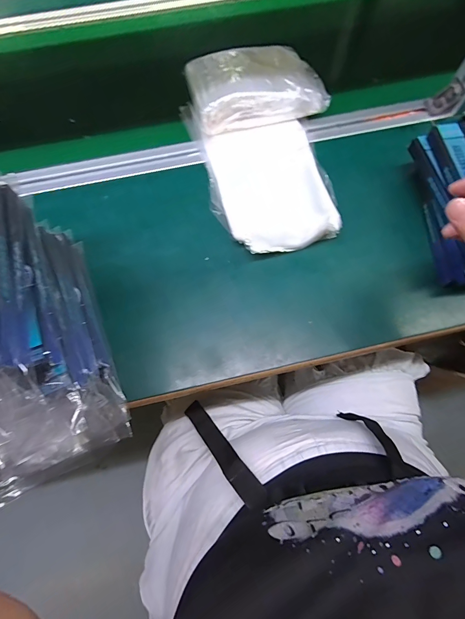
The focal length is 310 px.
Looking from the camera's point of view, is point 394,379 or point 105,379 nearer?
point 105,379

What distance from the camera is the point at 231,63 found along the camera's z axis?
1.401 ft

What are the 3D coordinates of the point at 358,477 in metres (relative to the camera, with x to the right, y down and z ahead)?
(0.119, 0.159, 0.294)

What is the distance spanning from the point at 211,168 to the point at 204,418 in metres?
0.336

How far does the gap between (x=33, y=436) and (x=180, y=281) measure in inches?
8.05

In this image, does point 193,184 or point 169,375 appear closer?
point 169,375

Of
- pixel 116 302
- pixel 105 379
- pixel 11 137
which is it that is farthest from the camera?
pixel 11 137

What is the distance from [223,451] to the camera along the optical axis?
36.6 cm

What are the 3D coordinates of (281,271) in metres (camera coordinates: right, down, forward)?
(0.059, -0.045, 0.371)

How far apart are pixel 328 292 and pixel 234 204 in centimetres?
15.9

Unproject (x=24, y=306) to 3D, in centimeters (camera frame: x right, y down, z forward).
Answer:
(-16.5, -0.2, 24.7)

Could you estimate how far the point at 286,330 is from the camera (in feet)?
1.149

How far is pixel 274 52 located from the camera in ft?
1.490

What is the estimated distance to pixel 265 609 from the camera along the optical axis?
151 millimetres

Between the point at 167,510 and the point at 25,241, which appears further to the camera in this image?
the point at 167,510

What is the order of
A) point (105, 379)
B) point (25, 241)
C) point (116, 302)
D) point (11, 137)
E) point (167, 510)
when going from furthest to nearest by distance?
point (11, 137) → point (167, 510) → point (116, 302) → point (105, 379) → point (25, 241)

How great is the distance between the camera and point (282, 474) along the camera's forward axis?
0.316m

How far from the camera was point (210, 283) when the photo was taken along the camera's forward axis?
1.208ft

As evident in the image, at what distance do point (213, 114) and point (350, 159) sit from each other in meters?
0.194

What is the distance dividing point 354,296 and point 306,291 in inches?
2.39

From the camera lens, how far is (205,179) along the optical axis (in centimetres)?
41.9

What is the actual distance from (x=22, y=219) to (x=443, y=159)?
44.3cm

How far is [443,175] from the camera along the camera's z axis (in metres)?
0.351
